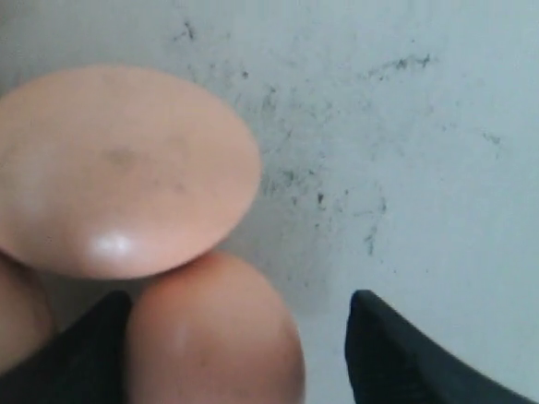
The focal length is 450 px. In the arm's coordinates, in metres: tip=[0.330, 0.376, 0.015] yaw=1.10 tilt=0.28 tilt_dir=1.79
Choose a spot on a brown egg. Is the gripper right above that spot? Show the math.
Brown egg: at (217, 354)
Going straight down, the gripper lands at: (240, 322)
Offset right in the picture ≈ -0.012 m
Offset up in the picture ≈ 0.010 m, ignoring height (the point only appears below the landing spot because of the viewpoint)
Picture right, in the arm's axes = (cos(yaw), sin(yaw)) = (cos(1.10), sin(1.10)) = (0.454, 0.891)
Picture up, in the arm's axes = (-sin(yaw), cos(yaw)) = (-0.891, 0.454)
Move = offset right × picture right + offset up × picture up = -0.012 × (0.454, 0.891) + 0.010 × (-0.891, 0.454) = (-0.014, -0.006) m
Target = tip + move = (0.330, 0.376) + (-0.014, -0.006) = (0.316, 0.370) m
Length of the move = √((-0.014)² + (-0.006)²) = 0.015 m
Lined up (within 0.02 m)? 0.015 < 0.02, so yes
